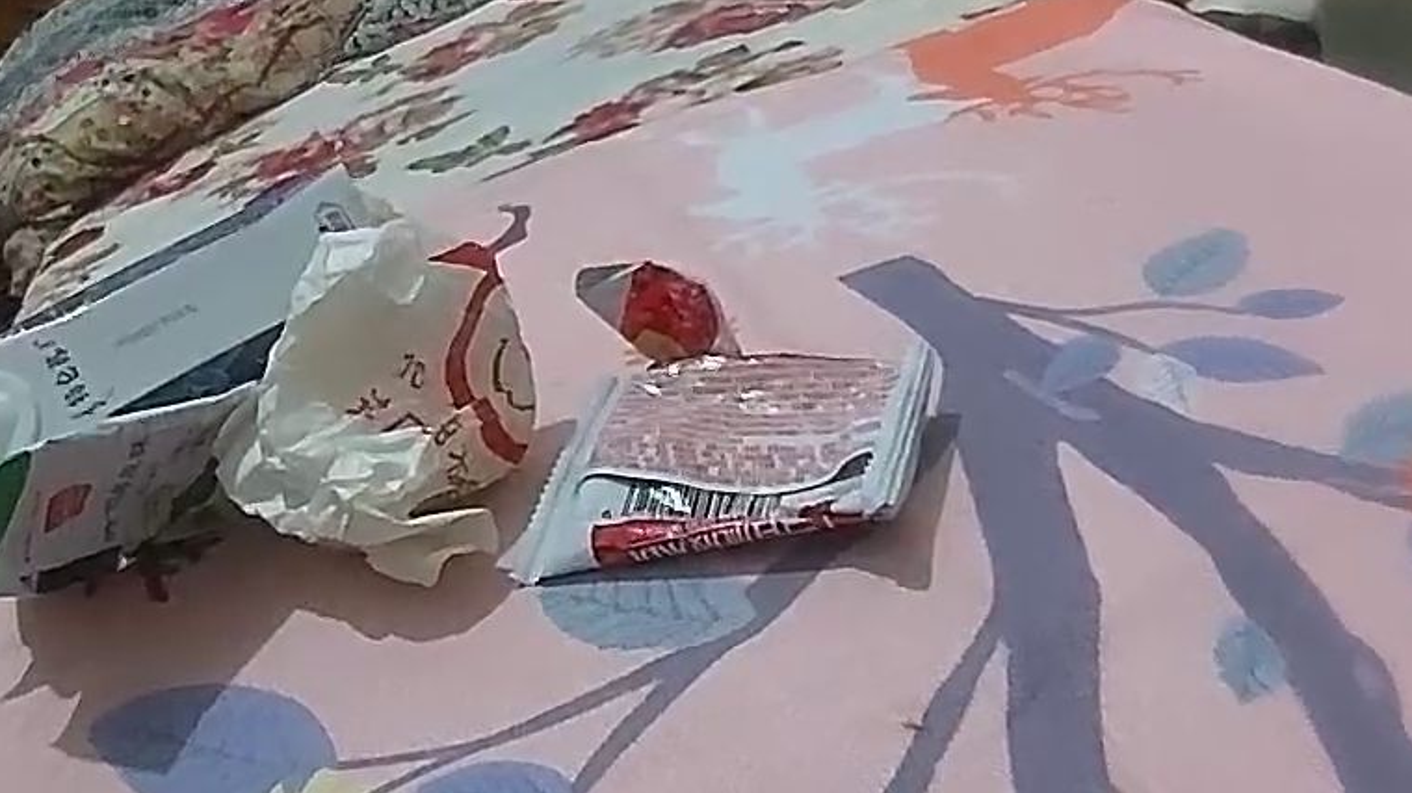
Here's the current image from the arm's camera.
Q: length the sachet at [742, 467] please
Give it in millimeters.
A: ~86 mm
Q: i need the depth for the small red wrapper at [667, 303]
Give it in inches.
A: ~11 in
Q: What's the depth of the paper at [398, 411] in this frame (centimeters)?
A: ~25 cm
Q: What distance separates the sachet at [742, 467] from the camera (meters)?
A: ~0.24 m
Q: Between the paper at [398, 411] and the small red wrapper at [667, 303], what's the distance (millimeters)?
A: ~70 mm
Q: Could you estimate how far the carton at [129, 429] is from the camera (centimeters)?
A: ~25 cm
